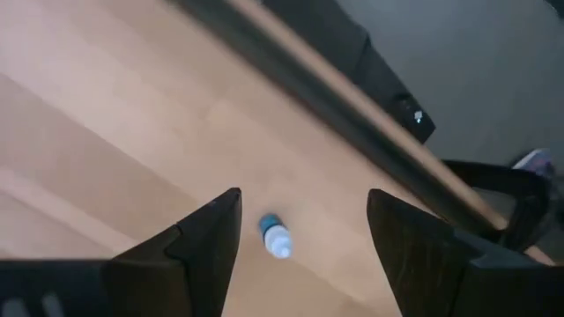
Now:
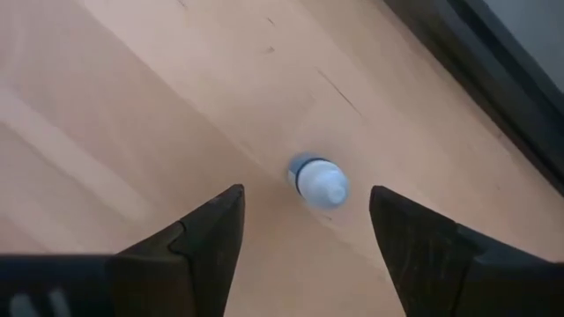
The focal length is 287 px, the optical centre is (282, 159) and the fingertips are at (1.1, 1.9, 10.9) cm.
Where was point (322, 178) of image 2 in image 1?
[279, 241]
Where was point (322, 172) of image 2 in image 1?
[279, 237]
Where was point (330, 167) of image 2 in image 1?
[284, 234]
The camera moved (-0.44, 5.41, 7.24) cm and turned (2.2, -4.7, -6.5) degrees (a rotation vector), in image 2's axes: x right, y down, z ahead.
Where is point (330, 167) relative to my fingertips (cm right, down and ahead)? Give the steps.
Same point in image 1: (284, 234)
Lens distortion: small
Without the rotation = (284, 234) rotated by (-2.2, 4.7, 6.5) degrees = (298, 247)
Parallax in y = 247 - 167 = 80 px
Pixels from centre = 247 - 159 = 88 px
Depth = (focal length * move down - pixels from centre * move ahead) / parallax = (287 * 5.41 - 88 * 7.24) / 80 = (1552.67 - 637.12) / 80 = 915.55 / 80 = 11.4 cm
Right of the camera = (x - centre x) * depth / focal length = (330 - 282) * 11.4 / 287 = 1.9 cm
Down from the camera = (y - centre y) * depth / focal length = (167 - 159) * 11.4 / 287 = 0.3 cm
From the fingertips = (right, down, depth) - fingertips = (1.9, 0.3, 11.4) - (1.1, 1.9, 10.9) = (0.8, -1.6, 0.5) cm
Is that point where the fingertips would close? maybe
